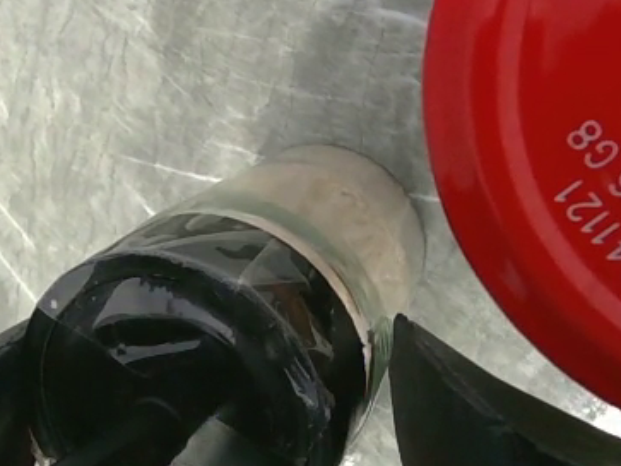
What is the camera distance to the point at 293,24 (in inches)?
7.95

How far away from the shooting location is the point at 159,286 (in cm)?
11.0

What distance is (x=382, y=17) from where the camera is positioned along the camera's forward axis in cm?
19.4

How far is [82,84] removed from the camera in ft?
0.748

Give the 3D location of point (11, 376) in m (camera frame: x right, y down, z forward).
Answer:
(-0.054, 0.026, 0.115)

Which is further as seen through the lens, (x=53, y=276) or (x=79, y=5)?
(x=53, y=276)

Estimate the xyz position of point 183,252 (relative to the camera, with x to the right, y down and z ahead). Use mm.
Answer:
(-22, 3, 114)

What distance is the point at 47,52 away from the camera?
0.229 m

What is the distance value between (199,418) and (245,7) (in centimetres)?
13.8

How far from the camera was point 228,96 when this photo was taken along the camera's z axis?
0.701 ft

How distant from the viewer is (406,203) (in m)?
0.199

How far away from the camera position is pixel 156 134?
22.5 centimetres

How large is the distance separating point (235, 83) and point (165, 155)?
3.6 centimetres

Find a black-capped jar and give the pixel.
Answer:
(195, 377)

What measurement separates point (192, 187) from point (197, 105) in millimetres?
27

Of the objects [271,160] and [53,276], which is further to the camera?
[53,276]

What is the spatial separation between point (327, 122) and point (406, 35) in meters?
0.033

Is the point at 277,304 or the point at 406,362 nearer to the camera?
the point at 277,304
